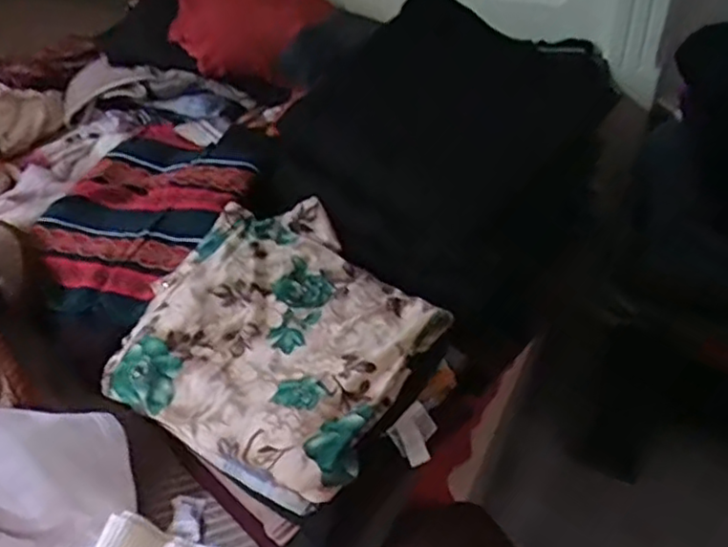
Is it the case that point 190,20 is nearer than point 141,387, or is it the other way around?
point 141,387

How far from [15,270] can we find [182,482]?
0.895 ft

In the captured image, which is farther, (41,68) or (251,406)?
(41,68)

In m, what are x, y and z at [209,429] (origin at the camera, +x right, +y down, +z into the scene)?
(-0.116, 0.118, 0.509)

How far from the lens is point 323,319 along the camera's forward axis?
562 mm

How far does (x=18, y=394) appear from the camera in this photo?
558 millimetres

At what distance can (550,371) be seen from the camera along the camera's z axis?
0.934 meters

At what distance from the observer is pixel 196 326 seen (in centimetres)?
56.6

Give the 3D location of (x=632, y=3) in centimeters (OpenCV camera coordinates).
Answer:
(33.4, -33.5, 83.8)

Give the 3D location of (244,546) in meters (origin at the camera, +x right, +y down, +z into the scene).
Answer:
(-0.095, 0.217, 0.538)

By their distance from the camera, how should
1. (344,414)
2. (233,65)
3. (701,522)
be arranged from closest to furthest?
(344,414) < (233,65) < (701,522)

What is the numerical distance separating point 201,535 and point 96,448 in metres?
0.110

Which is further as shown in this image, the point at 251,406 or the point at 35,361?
the point at 35,361

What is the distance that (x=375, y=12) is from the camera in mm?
1059

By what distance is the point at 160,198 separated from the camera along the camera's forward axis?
0.729 m

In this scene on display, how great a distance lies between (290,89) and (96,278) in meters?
0.376

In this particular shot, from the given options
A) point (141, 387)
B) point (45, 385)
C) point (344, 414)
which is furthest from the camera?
point (45, 385)

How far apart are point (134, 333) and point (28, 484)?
0.141 meters

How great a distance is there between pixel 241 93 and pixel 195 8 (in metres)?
0.138

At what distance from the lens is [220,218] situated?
665 millimetres

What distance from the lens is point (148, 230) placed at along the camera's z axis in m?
0.705

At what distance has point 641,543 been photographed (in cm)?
109.2

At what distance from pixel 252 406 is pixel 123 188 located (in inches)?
14.31
